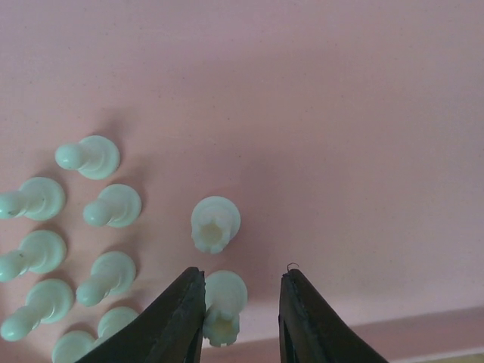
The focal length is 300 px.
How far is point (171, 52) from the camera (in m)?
0.11
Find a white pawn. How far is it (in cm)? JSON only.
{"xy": [39, 200], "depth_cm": 10.2}
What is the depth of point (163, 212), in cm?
11.1
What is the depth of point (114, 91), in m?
0.11
